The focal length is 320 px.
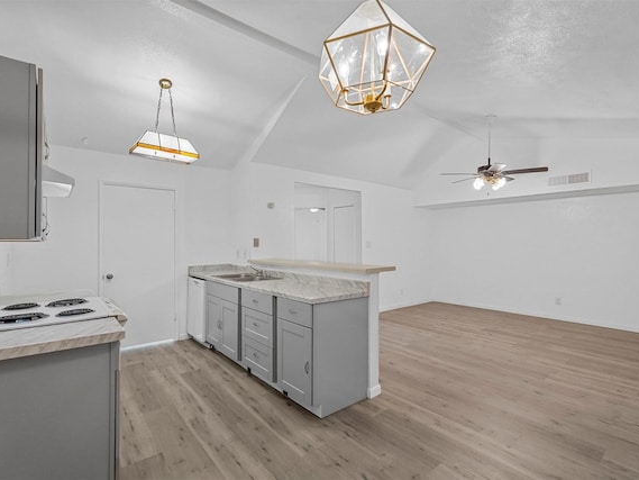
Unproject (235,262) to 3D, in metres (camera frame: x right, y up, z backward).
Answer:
(-1.25, -0.33, -4.81)

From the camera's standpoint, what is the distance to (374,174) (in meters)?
5.92

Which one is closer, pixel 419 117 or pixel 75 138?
pixel 75 138

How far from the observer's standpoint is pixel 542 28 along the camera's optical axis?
2175 millimetres

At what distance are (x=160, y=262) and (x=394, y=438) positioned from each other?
3553 mm

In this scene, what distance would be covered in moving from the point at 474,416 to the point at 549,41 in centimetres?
283

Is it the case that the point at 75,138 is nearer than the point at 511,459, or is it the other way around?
the point at 511,459

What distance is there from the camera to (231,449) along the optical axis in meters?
2.15

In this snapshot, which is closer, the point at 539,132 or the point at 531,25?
the point at 531,25

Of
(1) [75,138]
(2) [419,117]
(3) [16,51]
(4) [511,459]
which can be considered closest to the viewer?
(4) [511,459]

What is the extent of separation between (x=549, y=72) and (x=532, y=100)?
0.85m

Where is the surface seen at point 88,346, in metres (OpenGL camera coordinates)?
(-1.07, -0.49, -1.49)

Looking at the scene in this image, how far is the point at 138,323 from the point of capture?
4.17 meters

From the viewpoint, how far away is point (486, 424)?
242 centimetres

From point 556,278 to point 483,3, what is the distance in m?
5.21

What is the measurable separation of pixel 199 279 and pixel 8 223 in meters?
3.06

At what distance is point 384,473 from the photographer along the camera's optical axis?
1903 millimetres

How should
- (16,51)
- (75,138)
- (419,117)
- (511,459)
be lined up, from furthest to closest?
(419,117) > (75,138) > (16,51) > (511,459)

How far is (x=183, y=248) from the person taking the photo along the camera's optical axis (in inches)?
178

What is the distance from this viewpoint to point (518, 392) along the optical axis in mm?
2927

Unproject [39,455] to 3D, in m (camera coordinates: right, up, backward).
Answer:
(-1.18, -0.91, -1.37)

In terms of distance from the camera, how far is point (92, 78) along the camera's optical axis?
2.96 m

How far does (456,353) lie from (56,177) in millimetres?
4200
